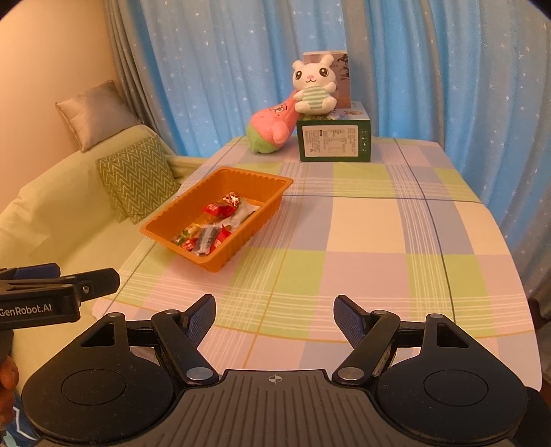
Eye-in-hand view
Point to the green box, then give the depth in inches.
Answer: (333, 140), 26.1 inches
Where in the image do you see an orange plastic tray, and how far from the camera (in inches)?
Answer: (162, 223), 20.2 inches
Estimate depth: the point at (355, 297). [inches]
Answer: ~14.6 inches
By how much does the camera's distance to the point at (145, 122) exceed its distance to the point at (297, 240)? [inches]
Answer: ~38.3 inches
